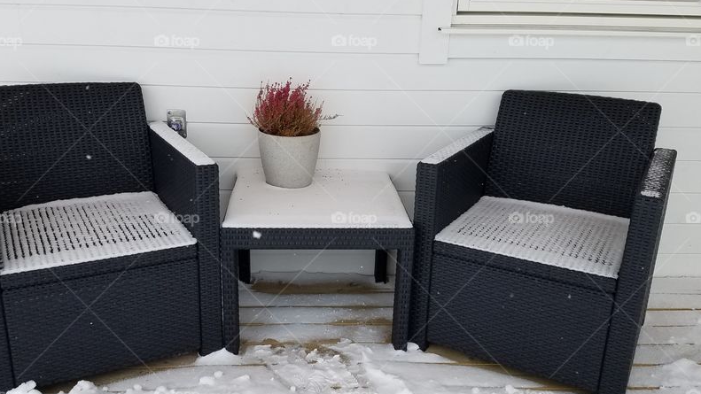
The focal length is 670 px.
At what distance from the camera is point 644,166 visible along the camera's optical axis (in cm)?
231

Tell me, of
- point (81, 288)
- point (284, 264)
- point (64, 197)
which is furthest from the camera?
point (284, 264)

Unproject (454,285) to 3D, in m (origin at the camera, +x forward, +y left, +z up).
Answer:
(2.14, -0.33, -0.28)

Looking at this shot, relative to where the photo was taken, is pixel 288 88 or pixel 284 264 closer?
pixel 288 88

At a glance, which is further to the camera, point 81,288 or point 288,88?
point 288,88

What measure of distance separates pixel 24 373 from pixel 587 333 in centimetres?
165

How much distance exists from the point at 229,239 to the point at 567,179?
1219mm

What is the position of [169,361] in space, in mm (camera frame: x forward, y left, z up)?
(2165, 588, -536)

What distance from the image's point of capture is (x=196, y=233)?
2.04 m

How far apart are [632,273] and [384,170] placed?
107 cm

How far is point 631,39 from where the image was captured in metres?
2.54

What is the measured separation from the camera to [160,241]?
200 centimetres

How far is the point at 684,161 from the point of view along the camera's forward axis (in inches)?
107

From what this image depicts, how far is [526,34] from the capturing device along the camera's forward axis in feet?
8.21

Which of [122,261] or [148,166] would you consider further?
[148,166]

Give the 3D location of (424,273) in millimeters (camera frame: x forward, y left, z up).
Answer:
(2173, -241, -247)

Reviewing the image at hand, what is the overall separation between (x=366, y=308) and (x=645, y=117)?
1207 millimetres

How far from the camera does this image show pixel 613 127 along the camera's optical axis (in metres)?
2.33

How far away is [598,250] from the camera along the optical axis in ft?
6.82

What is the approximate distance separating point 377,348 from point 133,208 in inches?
37.5

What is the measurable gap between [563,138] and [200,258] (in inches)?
52.3

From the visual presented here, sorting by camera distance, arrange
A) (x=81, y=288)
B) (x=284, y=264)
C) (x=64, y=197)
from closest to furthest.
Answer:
(x=81, y=288) → (x=64, y=197) → (x=284, y=264)

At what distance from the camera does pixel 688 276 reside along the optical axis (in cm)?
290
